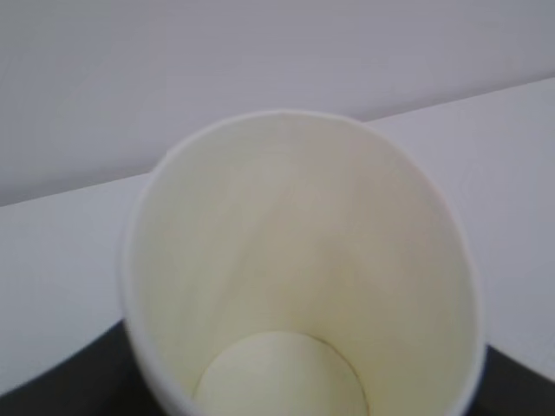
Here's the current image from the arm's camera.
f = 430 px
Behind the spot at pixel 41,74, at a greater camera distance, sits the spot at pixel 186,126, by 76 millimeters.
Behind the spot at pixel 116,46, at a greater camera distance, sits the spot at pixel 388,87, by 141 millimeters.
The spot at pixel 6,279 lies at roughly 277 millimeters from the camera.
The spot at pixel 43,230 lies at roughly 315 millimeters from the camera.
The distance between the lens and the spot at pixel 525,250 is 297 millimeters.
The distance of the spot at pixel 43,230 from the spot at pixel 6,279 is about 48 millimeters.
